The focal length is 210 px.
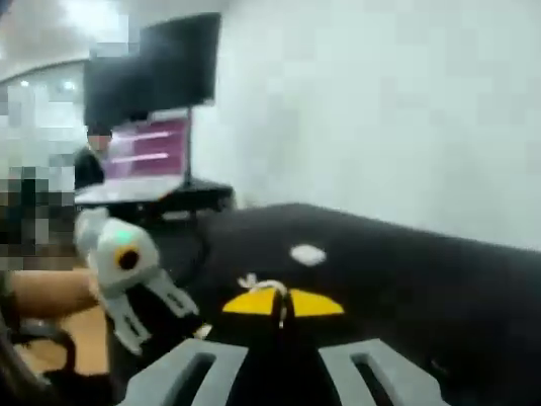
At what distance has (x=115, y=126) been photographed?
26.99 inches

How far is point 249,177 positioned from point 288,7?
101.1cm

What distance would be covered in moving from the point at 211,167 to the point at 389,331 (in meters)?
1.782

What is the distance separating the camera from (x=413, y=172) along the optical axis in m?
0.497

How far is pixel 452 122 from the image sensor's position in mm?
367

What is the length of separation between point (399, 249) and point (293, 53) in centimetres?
90.5

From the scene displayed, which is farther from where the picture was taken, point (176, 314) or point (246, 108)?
point (246, 108)

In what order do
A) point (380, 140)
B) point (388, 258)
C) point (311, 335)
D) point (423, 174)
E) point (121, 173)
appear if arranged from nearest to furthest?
point (311, 335) → point (388, 258) → point (423, 174) → point (380, 140) → point (121, 173)

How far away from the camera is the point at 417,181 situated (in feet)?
1.609

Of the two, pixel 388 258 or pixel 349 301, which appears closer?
pixel 349 301

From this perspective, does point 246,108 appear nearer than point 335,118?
No

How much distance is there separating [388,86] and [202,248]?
26.41 inches

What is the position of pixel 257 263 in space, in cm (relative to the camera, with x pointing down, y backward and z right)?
(11.0, -38.0, -2.5)

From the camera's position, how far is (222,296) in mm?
281

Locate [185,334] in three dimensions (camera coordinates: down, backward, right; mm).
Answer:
(128, -169, -84)

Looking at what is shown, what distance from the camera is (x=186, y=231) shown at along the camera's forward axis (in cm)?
55.5

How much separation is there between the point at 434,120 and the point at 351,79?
0.325 m

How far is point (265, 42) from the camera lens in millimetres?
964

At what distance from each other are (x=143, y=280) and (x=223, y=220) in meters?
0.473

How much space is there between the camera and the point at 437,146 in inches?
16.56

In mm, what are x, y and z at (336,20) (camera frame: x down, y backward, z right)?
(-702, -579, 243)

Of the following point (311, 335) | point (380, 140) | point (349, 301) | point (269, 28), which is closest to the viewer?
point (311, 335)

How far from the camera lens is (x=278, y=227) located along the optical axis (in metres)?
0.587
